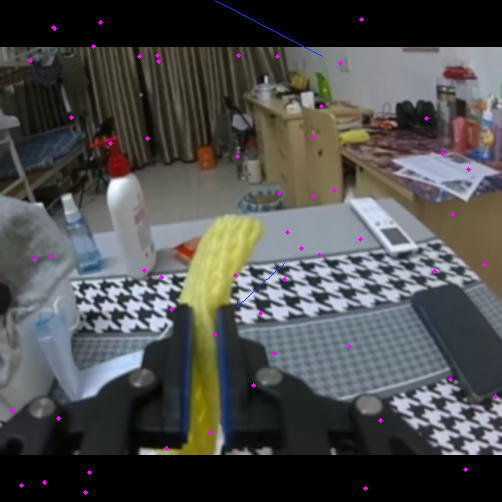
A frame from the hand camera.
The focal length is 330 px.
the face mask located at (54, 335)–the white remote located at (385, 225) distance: 48 centimeters
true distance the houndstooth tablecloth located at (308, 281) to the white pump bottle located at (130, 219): 25 centimeters
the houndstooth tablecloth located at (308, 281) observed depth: 42 centimeters
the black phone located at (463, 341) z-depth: 28 centimeters
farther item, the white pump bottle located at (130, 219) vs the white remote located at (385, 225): the white remote
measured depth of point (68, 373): 26 centimeters
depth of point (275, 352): 32 centimeters
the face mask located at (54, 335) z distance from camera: 25 centimeters
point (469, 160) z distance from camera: 82 centimeters
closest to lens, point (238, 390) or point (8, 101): point (238, 390)
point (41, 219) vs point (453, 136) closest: point (41, 219)
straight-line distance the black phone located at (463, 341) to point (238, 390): 32 centimeters
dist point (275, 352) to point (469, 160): 91 centimeters
